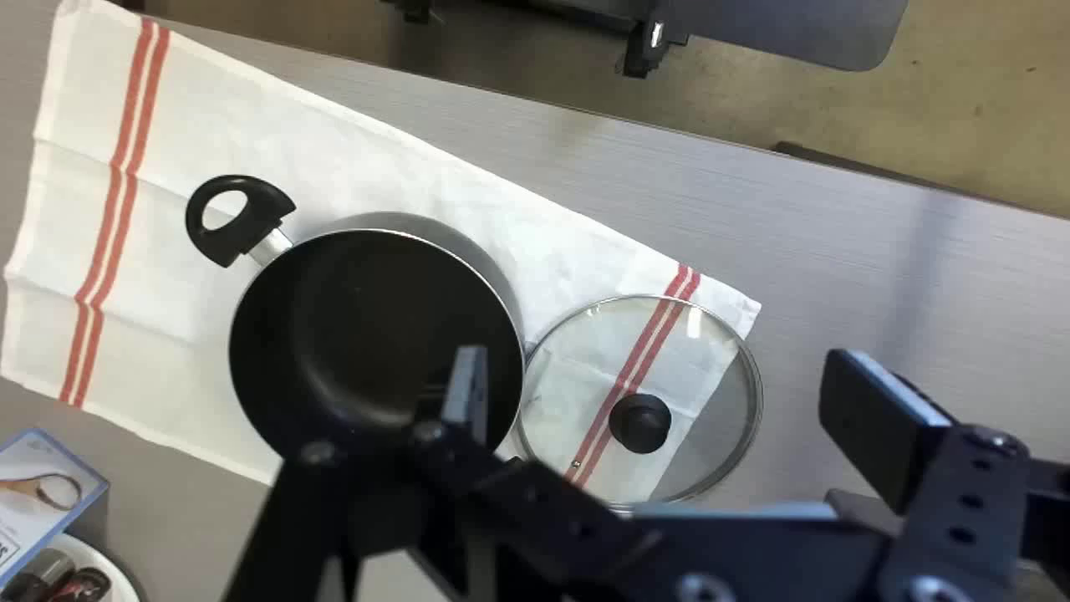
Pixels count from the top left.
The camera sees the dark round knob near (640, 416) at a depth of 0.587 meters.
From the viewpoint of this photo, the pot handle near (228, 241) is 0.486 meters away.
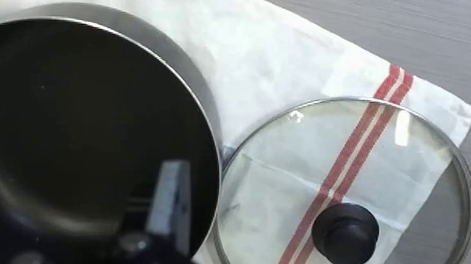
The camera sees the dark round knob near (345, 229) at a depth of 0.520 meters.
